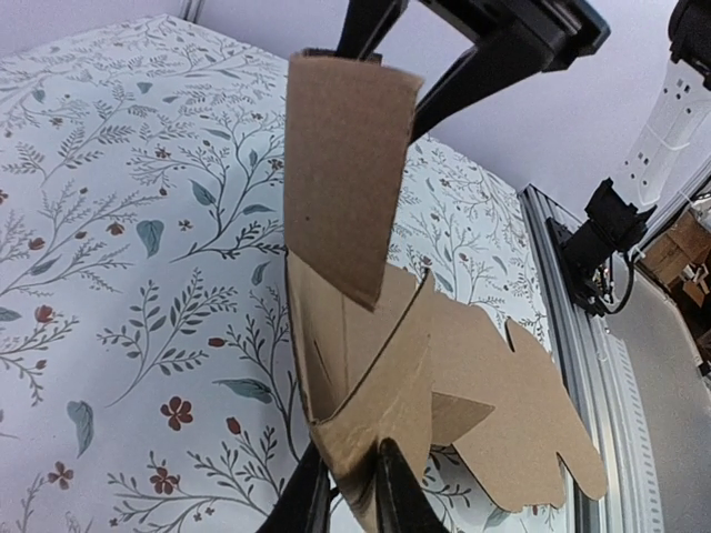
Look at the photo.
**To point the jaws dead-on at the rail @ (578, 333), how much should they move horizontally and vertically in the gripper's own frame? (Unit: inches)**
10.3 inches to the right / 5.9 inches down

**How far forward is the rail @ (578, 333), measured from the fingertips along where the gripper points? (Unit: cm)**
Roughly 24.9 centimetres

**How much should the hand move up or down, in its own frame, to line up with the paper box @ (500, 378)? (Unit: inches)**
4.4 inches down

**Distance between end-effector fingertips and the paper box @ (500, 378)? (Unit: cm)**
Roughly 21.8 centimetres

